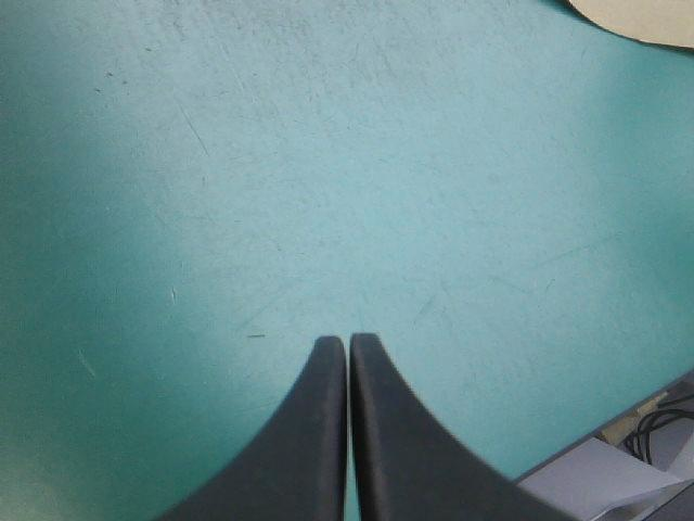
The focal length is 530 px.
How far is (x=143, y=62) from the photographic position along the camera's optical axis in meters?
0.346

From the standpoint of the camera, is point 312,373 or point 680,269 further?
point 680,269

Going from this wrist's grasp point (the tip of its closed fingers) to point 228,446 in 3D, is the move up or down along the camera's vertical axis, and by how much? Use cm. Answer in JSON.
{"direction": "down", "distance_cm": 7.9}

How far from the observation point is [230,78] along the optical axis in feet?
1.152

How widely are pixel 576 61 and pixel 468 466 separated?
15.58 inches

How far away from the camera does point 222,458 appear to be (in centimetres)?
27.7

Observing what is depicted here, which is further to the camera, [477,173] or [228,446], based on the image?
[477,173]

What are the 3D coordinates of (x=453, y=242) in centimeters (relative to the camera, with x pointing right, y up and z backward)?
(7.0, -0.6, -33.5)

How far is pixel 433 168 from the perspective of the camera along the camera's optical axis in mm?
351

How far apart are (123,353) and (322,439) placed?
0.790 ft

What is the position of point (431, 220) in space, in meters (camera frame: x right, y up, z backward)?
(0.056, 0.008, -0.338)

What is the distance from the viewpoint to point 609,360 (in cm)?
32.4

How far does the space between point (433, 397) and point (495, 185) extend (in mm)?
143

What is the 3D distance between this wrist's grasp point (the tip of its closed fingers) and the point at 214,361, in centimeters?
18.9

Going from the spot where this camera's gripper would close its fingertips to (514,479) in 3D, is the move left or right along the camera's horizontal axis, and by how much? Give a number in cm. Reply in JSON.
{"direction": "right", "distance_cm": 9.2}

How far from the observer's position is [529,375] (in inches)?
12.36

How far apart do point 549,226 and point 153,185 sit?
0.249 metres

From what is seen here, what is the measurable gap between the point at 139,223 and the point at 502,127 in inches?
9.59

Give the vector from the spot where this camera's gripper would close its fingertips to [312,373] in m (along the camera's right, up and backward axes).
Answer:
(-0.007, 0.006, 0.023)

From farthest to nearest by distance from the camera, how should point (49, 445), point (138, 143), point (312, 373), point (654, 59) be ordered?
point (654, 59)
point (138, 143)
point (49, 445)
point (312, 373)

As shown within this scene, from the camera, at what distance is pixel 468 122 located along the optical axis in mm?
367

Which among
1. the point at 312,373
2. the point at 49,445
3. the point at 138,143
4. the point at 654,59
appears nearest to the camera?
the point at 312,373

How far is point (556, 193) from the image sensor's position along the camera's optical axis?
1.174 ft

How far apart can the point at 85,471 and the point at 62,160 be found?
0.564 feet

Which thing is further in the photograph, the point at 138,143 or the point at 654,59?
the point at 654,59

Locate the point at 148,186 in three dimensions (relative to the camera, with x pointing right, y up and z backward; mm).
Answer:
(-115, 28, -319)

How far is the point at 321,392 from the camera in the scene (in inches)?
3.57
